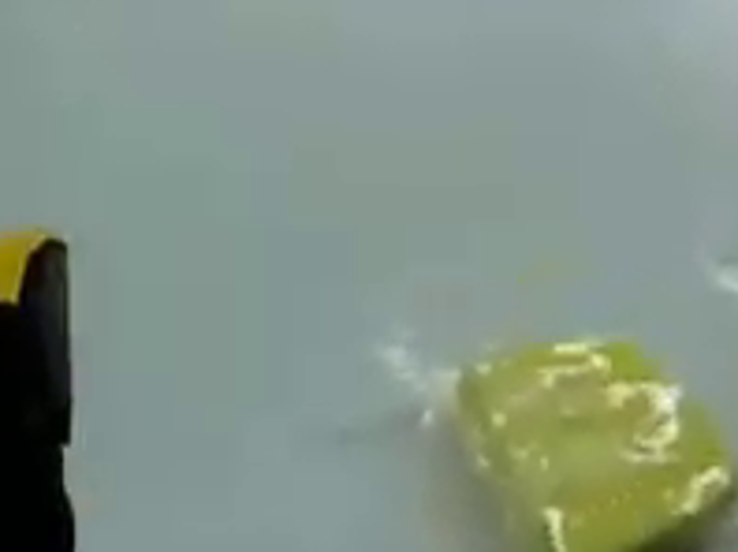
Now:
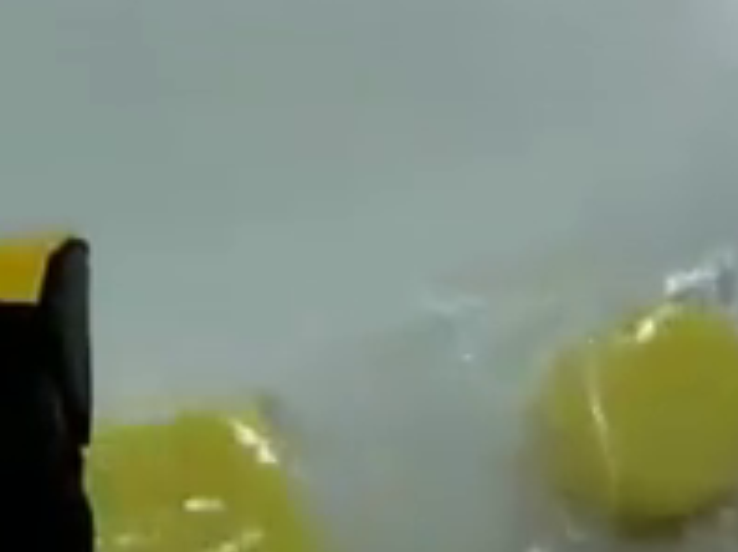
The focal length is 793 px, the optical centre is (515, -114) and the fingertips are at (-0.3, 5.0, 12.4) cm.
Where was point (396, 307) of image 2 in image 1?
[694, 288]
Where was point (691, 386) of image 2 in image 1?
out of view
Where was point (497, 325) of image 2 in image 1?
out of view
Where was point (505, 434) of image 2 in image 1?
out of view
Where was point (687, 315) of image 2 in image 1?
out of view
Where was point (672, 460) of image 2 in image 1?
out of view
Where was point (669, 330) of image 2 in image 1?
out of view
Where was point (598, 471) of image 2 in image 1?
out of view
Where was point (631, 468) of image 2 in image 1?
out of view
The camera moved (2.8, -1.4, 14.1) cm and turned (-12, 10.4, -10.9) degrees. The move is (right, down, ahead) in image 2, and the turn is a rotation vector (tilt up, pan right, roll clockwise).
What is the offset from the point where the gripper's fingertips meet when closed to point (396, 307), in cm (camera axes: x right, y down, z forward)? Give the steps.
Match in image 1: (694, 288)
Lens distortion: too large to triangulate
Depth by eye ≈ 23.1 cm
Right of the camera ≈ -3.9 cm
Down from the camera ≈ 13.8 cm
Offset = (right, down, depth) - fingertips = (-3.9, 13.8, 23.1) - (-0.3, 5.0, 12.4) = (-3.6, 8.8, 10.7) cm
If I closed now, would that point be between the fingertips? no
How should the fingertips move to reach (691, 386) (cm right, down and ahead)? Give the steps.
Match in image 1: out of view, so can't triangulate
Depth by eye ≈ 20.8 cm
Right of the camera ≈ 5.5 cm
Down from the camera ≈ 15.6 cm
Offset = (right, down, depth) - fingertips = (5.5, 15.6, 20.8) - (-0.3, 5.0, 12.4) = (5.8, 10.6, 8.4) cm
If I closed now, would that point be between the fingertips? no
